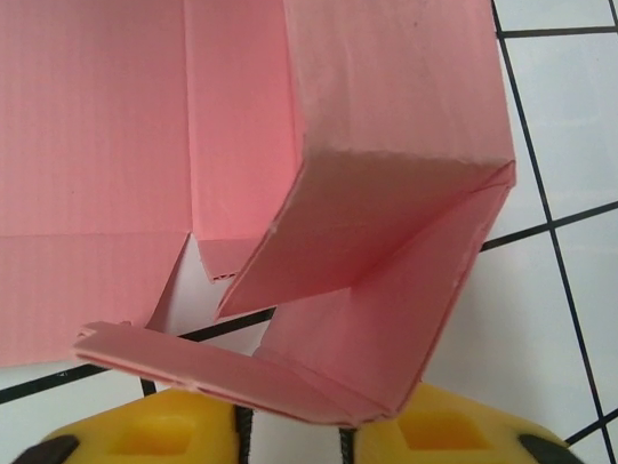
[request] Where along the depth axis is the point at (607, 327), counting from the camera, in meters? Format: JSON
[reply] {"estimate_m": 0.239}
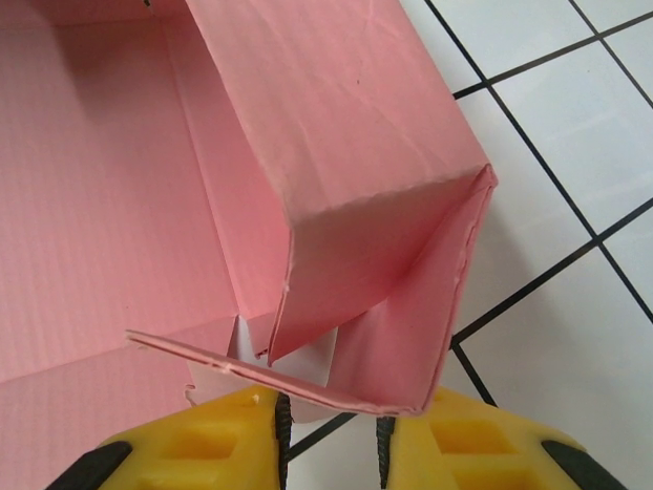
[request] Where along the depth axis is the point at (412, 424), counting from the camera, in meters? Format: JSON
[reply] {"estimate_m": 0.067}
